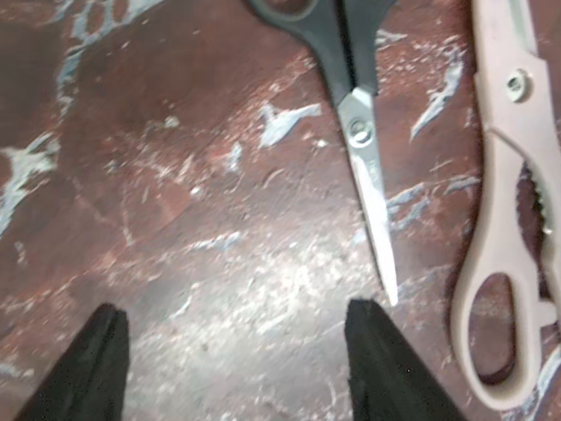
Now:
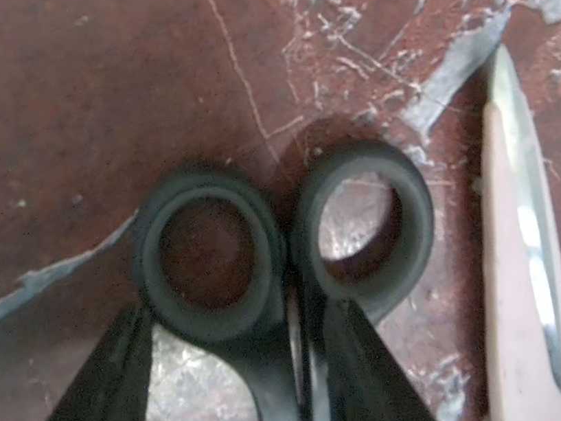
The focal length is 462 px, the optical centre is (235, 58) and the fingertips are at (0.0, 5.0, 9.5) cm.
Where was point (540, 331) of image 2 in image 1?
[507, 0]
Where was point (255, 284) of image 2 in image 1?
out of view
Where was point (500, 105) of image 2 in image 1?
out of view
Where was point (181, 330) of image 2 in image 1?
[267, 20]
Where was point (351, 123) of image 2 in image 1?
out of view
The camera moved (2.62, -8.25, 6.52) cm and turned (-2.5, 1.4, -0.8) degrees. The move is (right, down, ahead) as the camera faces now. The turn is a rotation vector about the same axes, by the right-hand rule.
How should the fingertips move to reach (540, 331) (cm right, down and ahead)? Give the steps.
Match in image 1: (507, 0)
Lens distortion: small
Without the rotation = (507, 0) rotated by (2.5, -1.4, 0.8) degrees = (495, -16)
Disparity in y = -16 - 331 = -347 px
Pixels from centre = -16 - 58 = -74 px
Depth = (focal length * move down - pixels from centre * move ahead) / disparity = (462 * (-8.25) - (-74) * 6.52) / (-347) = (-3811.5 - (-482.48)) / (-347) = -3329.02 / (-347) = 9.6 cm
Right of the camera ≈ 6.4 cm
Down from the camera ≈ 5.3 cm
Offset = (right, down, depth) - fingertips = (6.4, 5.3, 9.6) - (0.0, 5.0, 9.5) = (6.4, 0.3, 0.1) cm
Would closing now pinch that exact spot? no
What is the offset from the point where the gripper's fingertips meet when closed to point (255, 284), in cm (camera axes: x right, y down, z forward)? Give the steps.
Match in image 1: out of view, so can't triangulate
Depth by eye ≈ 9.8 cm
Right of the camera ≈ 0.4 cm
Down from the camera ≈ 4.5 cm
Offset = (right, down, depth) - fingertips = (0.4, 4.5, 9.8) - (0.0, 5.0, 9.5) = (0.4, -0.5, 0.3) cm
Would closing now pinch that exact spot? yes
